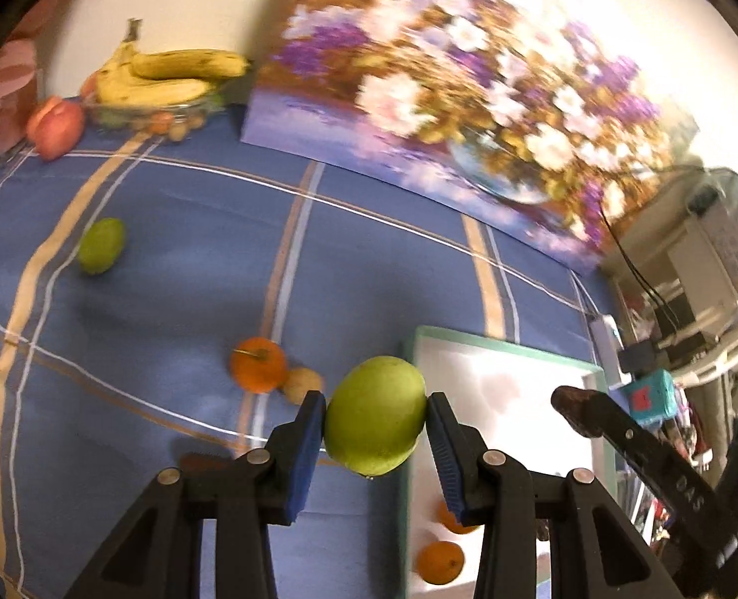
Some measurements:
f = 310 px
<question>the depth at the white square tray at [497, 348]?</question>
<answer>About 26.1 centimetres.</answer>
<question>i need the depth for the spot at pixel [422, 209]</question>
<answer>Somewhere near 35.1 centimetres.</answer>
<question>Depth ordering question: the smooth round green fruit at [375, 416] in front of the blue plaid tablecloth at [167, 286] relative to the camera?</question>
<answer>yes</answer>
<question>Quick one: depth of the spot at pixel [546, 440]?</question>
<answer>Its depth is about 25.5 centimetres.</answer>
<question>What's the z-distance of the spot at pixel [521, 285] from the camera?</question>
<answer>Around 35.3 centimetres.</answer>
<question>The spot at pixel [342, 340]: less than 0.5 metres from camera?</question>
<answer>yes</answer>
